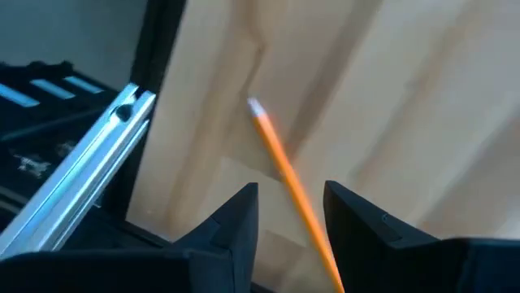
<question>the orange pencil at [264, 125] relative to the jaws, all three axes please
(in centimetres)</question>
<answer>1.1 centimetres left, 1.6 centimetres up, 4.3 centimetres forward</answer>
